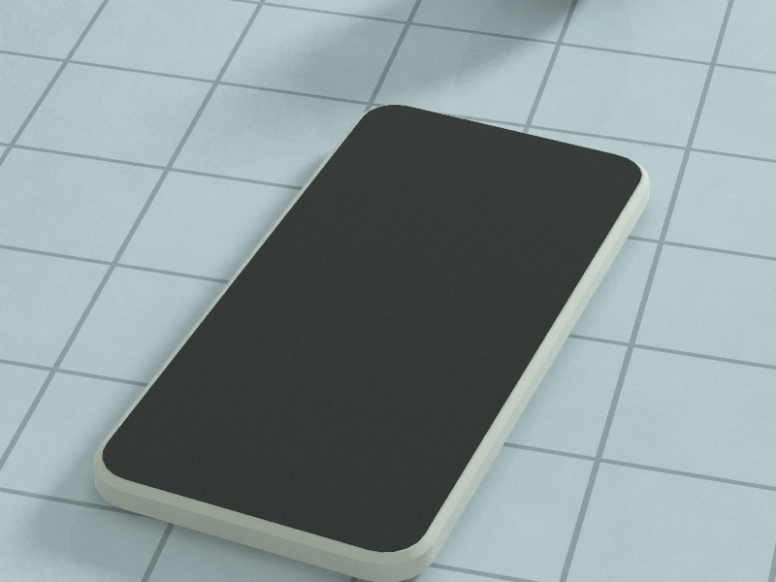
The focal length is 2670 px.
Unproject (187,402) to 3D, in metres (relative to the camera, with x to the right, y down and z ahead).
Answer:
(-0.043, 0.024, 0.574)

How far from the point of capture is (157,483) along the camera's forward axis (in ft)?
1.81

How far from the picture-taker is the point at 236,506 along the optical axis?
547 mm

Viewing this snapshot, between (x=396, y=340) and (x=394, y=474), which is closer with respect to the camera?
(x=394, y=474)

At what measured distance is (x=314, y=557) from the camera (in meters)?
0.54

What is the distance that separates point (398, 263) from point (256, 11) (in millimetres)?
132

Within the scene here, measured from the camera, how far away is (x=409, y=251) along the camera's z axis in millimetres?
618

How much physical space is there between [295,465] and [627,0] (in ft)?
0.72

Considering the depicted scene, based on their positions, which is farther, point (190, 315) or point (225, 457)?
point (190, 315)

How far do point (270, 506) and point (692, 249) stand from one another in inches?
5.52

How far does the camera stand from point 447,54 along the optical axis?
703mm

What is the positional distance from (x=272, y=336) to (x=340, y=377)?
21 mm

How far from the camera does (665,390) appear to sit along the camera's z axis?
591mm

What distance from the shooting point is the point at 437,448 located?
1.843ft

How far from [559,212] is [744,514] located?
0.10 meters

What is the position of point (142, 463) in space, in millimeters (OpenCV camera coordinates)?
(-51, 36, 558)

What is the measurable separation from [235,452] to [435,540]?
0.05m

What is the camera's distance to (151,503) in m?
0.55

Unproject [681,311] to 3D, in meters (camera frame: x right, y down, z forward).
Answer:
(0.067, 0.005, 0.614)

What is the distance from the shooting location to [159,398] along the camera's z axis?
0.57 meters
